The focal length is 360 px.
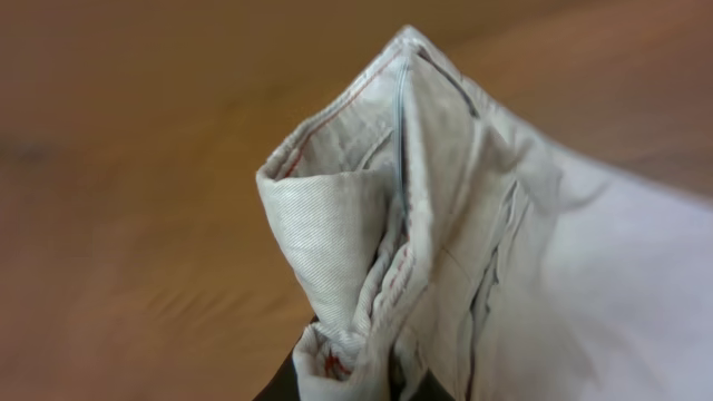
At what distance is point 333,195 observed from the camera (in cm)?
7.6

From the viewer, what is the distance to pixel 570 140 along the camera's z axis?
0.269m

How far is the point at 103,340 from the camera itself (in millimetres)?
424

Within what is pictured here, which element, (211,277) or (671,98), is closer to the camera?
(671,98)

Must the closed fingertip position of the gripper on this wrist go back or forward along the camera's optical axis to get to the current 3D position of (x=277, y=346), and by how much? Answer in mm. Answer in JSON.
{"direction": "forward", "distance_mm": 222}

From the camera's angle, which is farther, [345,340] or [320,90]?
[320,90]

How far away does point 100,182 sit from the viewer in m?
0.562

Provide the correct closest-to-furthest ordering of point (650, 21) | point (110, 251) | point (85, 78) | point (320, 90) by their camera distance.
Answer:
point (650, 21), point (320, 90), point (85, 78), point (110, 251)

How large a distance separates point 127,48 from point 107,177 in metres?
0.253

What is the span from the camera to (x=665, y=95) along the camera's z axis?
25.1cm

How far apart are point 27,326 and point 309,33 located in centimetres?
56.2

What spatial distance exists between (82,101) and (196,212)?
0.243 meters

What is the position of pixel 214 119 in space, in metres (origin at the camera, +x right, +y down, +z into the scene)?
(-0.186, -0.106, 0.482)

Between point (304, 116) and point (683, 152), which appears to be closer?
point (683, 152)

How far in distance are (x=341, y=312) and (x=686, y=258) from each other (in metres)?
0.227

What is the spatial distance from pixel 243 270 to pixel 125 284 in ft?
0.623

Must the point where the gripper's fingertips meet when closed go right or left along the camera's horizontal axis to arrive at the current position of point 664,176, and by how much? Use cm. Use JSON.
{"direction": "right", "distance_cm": 20.4}

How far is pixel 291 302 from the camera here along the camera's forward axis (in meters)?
0.327

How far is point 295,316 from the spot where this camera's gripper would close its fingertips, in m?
0.241

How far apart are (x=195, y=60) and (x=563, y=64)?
0.368m

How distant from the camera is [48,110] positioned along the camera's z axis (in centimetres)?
51.7

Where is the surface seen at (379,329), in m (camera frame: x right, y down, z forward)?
(0.005, 0.027, 0.075)

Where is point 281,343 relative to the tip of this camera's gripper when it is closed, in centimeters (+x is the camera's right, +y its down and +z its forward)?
(-6.3, 9.2, 22.1)

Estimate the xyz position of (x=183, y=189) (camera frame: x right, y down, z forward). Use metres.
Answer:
(-0.217, -0.012, 0.460)

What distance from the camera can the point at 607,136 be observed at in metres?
0.258

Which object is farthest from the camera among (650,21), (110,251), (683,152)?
(110,251)

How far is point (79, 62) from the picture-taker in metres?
0.412
